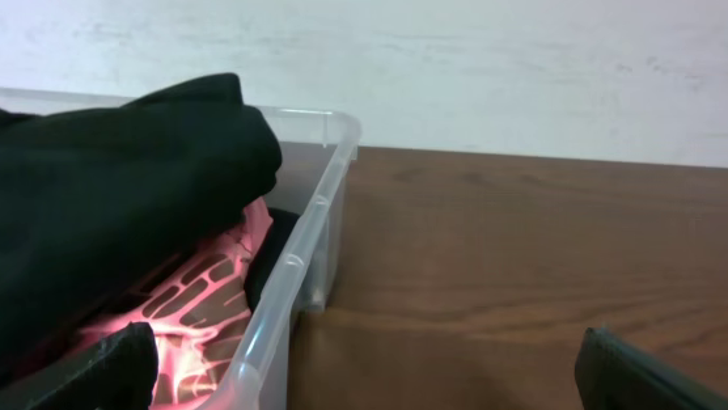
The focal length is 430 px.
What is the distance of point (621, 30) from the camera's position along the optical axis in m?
0.509

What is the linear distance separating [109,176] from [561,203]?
45.8 centimetres

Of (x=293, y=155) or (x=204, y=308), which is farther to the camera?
(x=293, y=155)

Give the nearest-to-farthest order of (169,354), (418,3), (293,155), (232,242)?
(169,354), (232,242), (293,155), (418,3)

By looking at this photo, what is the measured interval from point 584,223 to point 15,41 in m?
0.768

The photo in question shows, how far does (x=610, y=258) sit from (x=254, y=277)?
338 millimetres

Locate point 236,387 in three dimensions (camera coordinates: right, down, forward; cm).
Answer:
(-4.0, 5.7, 13.3)

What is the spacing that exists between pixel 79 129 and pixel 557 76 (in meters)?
0.526

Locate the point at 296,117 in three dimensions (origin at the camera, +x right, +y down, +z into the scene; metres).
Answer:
(-0.050, -0.066, 0.319)

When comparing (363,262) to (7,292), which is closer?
(7,292)

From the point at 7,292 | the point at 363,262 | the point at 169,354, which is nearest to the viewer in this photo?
the point at 7,292

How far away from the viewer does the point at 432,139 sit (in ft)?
1.983

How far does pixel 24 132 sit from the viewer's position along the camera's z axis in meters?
0.228

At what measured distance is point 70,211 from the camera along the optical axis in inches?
7.49

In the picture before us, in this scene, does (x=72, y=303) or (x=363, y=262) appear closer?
(x=72, y=303)

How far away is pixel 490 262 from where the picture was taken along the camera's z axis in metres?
0.396

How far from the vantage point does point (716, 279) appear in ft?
1.253

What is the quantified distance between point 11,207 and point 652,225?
21.44 inches

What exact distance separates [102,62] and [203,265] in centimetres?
49.3

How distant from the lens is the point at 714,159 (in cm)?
57.9

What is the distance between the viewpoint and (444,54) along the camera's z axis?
21.34 inches

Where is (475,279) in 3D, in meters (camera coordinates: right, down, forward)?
(0.099, 0.066, 0.375)

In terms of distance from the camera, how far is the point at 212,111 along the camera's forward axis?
26.3 cm
